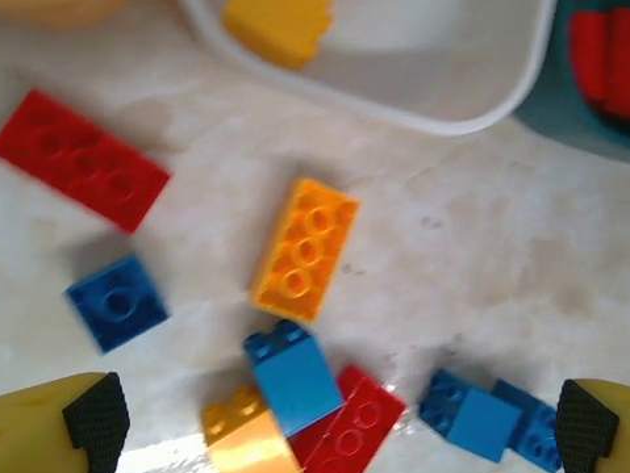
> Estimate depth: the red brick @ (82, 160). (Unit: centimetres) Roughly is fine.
22 centimetres
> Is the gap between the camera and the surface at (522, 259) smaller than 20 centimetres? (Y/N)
N
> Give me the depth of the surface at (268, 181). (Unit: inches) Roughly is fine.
10 inches
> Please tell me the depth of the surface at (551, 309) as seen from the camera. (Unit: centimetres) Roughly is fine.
32 centimetres
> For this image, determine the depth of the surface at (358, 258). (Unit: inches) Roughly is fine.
11 inches
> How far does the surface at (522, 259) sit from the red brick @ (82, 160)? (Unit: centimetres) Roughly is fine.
25 centimetres
